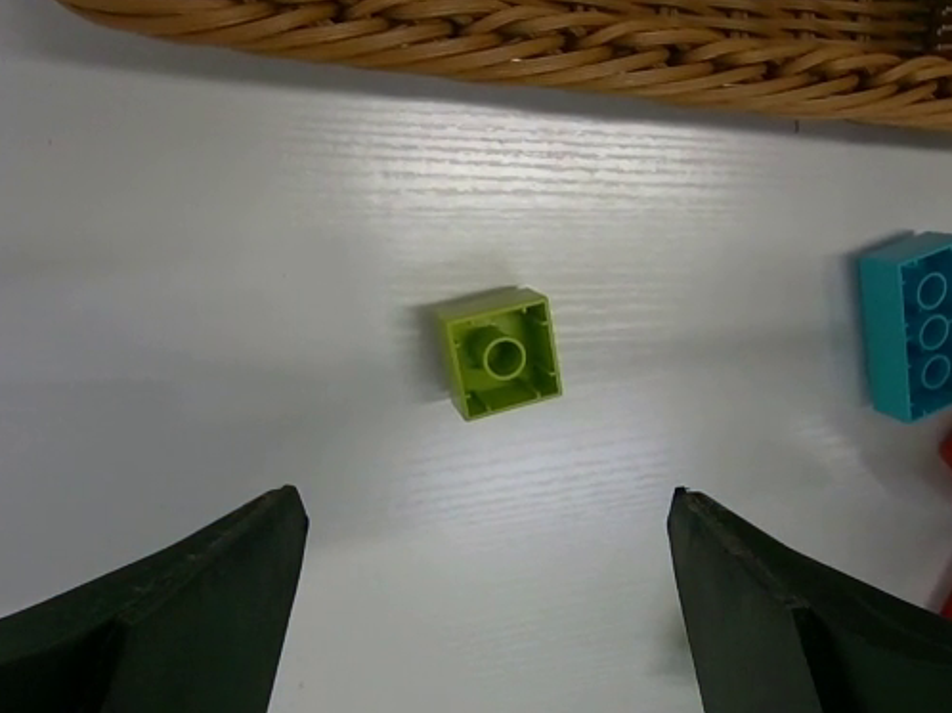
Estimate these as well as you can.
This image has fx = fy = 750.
Looking at this image, if the gripper moves 110 mm forward, will the fingertips stop short of the tray at (530, 20)? Nope.
camera frame: the location of the tray at (530, 20) relative to the yellow-green brick at (501, 352), as left/right, up/down, forward/back distances? Use mm. Right: 8 mm, up: 66 mm, back: 68 mm.
